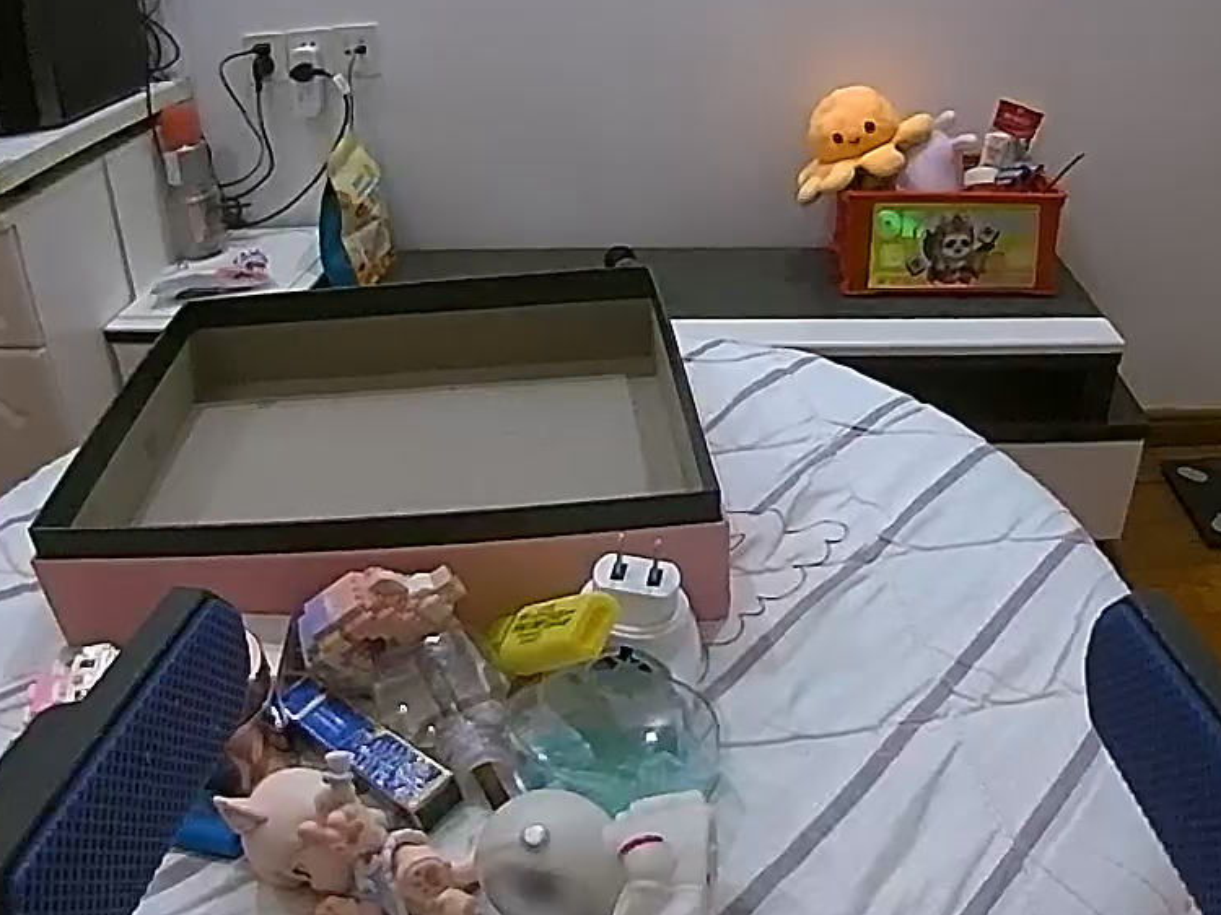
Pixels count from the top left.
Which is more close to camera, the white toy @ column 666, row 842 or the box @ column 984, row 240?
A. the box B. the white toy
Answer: B. the white toy
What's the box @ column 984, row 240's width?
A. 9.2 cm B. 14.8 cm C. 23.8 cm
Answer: B. 14.8 cm
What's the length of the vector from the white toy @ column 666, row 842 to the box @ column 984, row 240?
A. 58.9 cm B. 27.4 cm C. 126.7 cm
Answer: C. 126.7 cm
